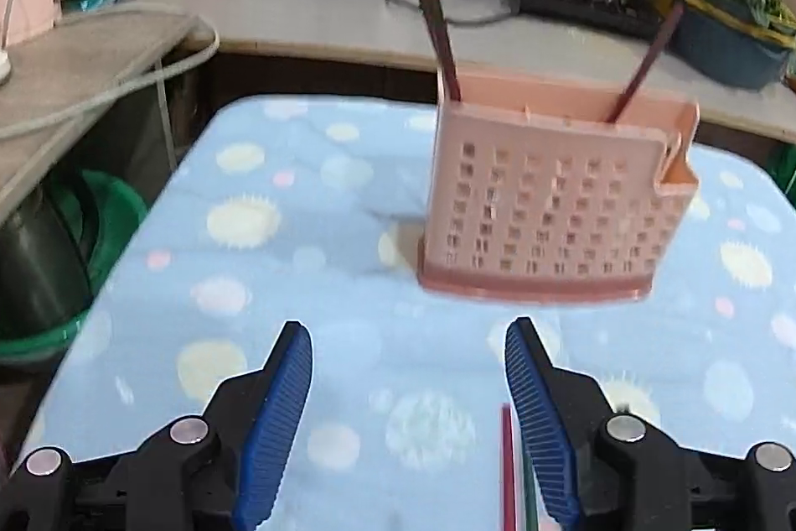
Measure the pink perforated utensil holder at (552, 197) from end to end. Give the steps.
Physical span ≈ 15.7 cm
Edges: (548, 301), (575, 82)
Span in the image = √((575 − 548)² + (301 − 82)²) = 221 px
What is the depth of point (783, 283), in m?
0.39
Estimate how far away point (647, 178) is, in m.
0.30
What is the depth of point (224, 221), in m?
0.41
